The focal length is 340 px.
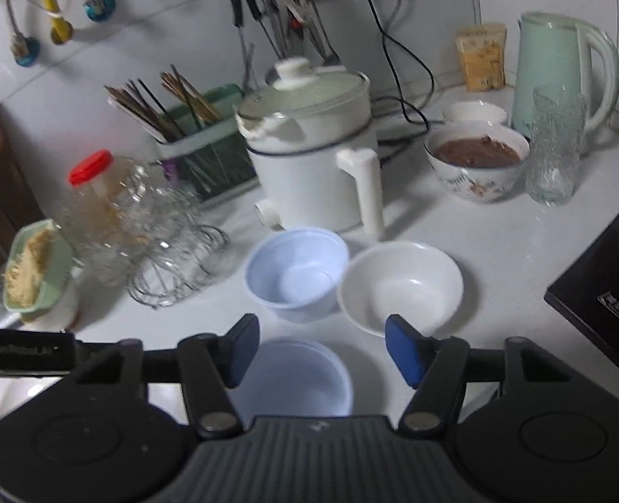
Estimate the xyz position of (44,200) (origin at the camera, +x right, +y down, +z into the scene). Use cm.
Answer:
(-52.7, -9.2, 53.6)

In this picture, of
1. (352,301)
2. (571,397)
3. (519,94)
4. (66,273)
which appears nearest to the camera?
(571,397)

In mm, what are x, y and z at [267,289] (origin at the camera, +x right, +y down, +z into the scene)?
(-49, 44, 404)

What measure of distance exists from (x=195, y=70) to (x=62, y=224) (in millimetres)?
353

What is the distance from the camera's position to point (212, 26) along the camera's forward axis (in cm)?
51.1

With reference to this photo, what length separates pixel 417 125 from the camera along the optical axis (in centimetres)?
65.3

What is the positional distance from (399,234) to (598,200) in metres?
0.324

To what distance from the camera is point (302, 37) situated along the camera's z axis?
1.606ft

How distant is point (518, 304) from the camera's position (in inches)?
12.42

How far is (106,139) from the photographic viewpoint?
0.542m

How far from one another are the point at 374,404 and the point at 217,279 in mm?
266

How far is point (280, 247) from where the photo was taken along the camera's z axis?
42.1cm

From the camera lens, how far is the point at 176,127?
0.505 m

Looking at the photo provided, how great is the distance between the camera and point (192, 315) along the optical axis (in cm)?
41.7

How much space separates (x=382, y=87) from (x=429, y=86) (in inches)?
5.70

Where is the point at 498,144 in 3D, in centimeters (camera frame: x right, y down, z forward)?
(28.5, -15.9, 44.9)

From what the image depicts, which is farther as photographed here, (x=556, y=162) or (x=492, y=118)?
(x=492, y=118)

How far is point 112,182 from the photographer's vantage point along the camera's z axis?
0.496 m

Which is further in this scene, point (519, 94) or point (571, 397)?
point (519, 94)

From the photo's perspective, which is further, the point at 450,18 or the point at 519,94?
the point at 450,18

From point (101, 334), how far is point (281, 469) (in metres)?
0.489

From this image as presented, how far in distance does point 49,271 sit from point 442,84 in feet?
3.009

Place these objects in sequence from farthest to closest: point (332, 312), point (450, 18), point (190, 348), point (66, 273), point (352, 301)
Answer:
point (450, 18), point (66, 273), point (332, 312), point (352, 301), point (190, 348)
